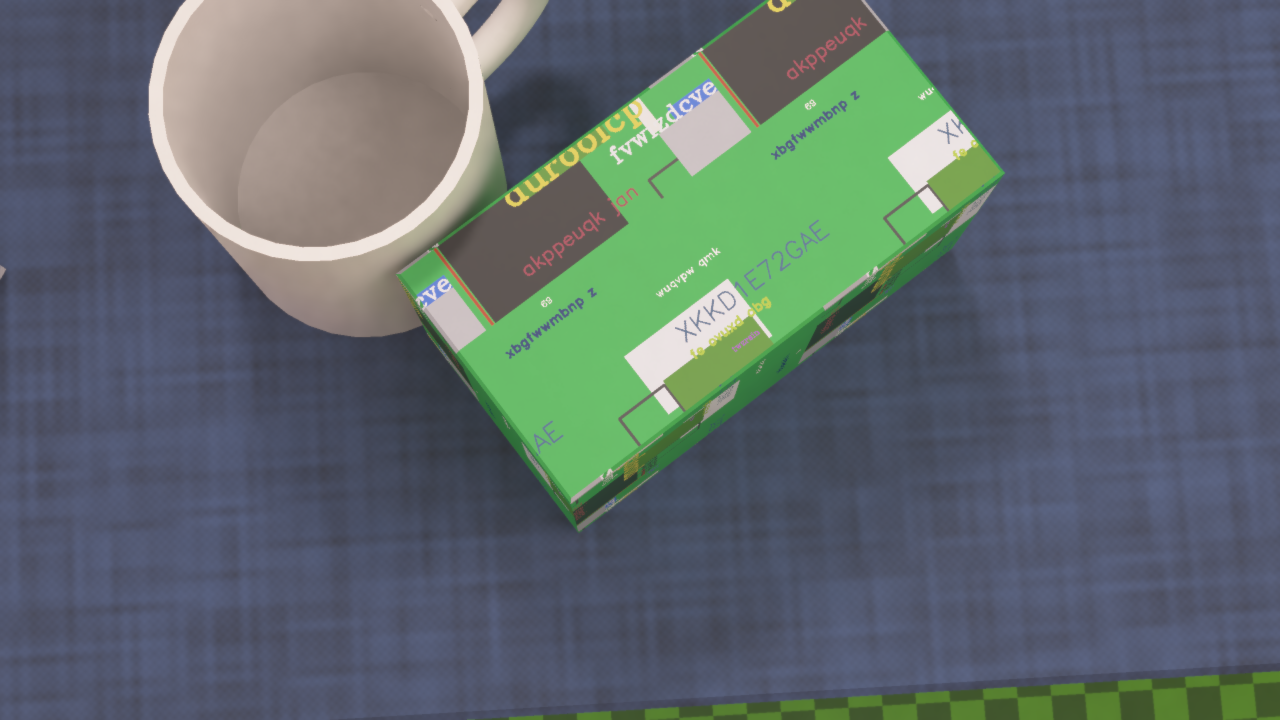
Input: How far away does the box at <700, 245> sit from the point where this was shot, in centimeters? Leave out the unit.
Output: 47.4
Input: Depth reading at pixel <1001, 150>, in centimeters? Leave out the unit.
Output: 56.0
Input: What depth would a depth sensor at the camera report for pixel <321, 63>, in centimeters? Leave out the unit.
Output: 54.5
Input: how far between pixel <659, 281> and the box at <700, 245>
Answer in centimeters. Leave out the unit.
Output: 1.2
Input: Could you estimate how far pixel <502, 441> is from the camera, in centimeters? Leave out the unit.
Output: 54.7
Input: Check whether the distance from the camera to pixel <416, 647> exceeds 20cm. (Y/N)
Output: Y
Input: What depth would a depth sensor at the camera report for pixel <328, 347>, in centimeters? Leave out the unit.
Output: 55.1
Input: Distance of pixel <328, 347> relative to pixel <502, 441>, in centimeters? Leave out the unit.
Output: 5.1
